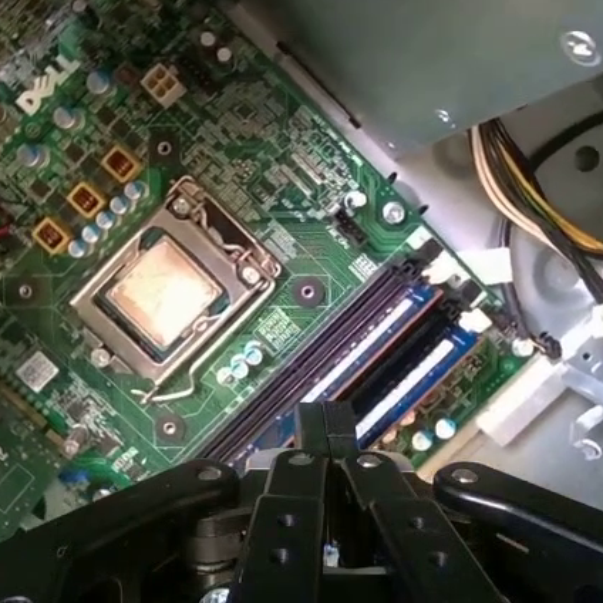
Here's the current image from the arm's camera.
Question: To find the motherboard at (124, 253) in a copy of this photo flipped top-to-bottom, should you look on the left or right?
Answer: left

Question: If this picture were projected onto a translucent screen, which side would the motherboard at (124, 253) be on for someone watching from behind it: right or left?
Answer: right

